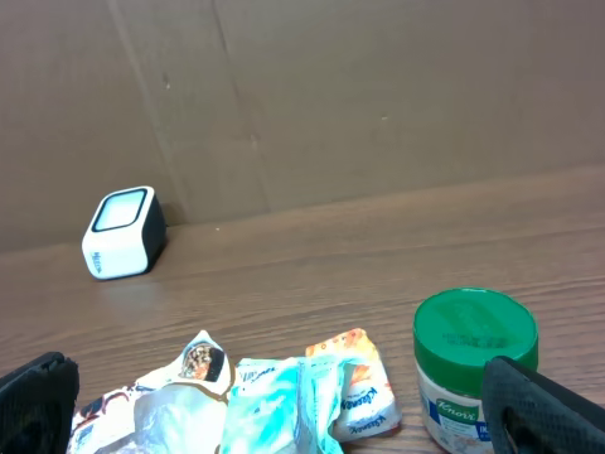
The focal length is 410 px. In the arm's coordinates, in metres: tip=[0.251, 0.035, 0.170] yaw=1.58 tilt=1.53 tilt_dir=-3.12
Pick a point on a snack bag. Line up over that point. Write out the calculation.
Snack bag: at (371, 415)
Where the gripper would land: below the picture
Error right in the picture ≈ 0.017 m
Error up in the picture ≈ 0.112 m
Picture right, in the arm's axes = (cos(yaw), sin(yaw)) = (cos(1.58), sin(1.58)) = (-0.009, 1.000)
Picture up, in the arm's axes = (-sin(yaw), cos(yaw)) = (-1.000, -0.009)
Move = error right × picture right + error up × picture up = 0.017 × (-0.009, 1.000) + 0.112 × (-1.000, -0.009) = (-0.112, 0.016) m
Target = tip + move = (0.251, 0.035) + (-0.112, 0.016) = (0.139, 0.051) m
Length of the move = √((-0.112)² + 0.016²) = 0.113 m
Lined up to begin with (within 0.02 m)? 0.113 ≥ 0.02, so no
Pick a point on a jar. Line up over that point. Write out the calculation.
Jar: at (474, 325)
Where the gripper would land: below the picture
Error right in the picture ≈ 0.084 m
Error up in the picture ≈ 0.110 m
Picture right, in the arm's axes = (cos(yaw), sin(yaw)) = (cos(1.58), sin(1.58)) = (-0.009, 1.000)
Picture up, in the arm's axes = (-sin(yaw), cos(yaw)) = (-1.000, -0.009)
Move = error right × picture right + error up × picture up = 0.084 × (-0.009, 1.000) + 0.110 × (-1.000, -0.009) = (-0.111, 0.083) m
Target = tip + move = (0.251, 0.035) + (-0.111, 0.083) = (0.140, 0.118) m
Length of the move = √((-0.111)² + 0.083²) = 0.139 m
Lined up to begin with (within 0.02 m)? 0.139 ≥ 0.02, so no
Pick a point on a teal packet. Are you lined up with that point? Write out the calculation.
Teal packet: at (284, 409)
Where the gripper would land: below the picture
Error right in the picture ≈ -0.028 m
Error up in the picture ≈ 0.085 m
Picture right, in the arm's axes = (cos(yaw), sin(yaw)) = (cos(1.58), sin(1.58)) = (-0.009, 1.000)
Picture up, in the arm's axes = (-sin(yaw), cos(yaw)) = (-1.000, -0.009)
Move = error right × picture right + error up × picture up = -0.028 × (-0.009, 1.000) + 0.085 × (-1.000, -0.009) = (-0.085, -0.029) m
Target = tip + move = (0.251, 0.035) + (-0.085, -0.029) = (0.166, 0.006) m
Length of the move = √((-0.085)² + (-0.029)²) = 0.090 m
Lined up (within 0.02 m)? 0.090 ≥ 0.02, so no
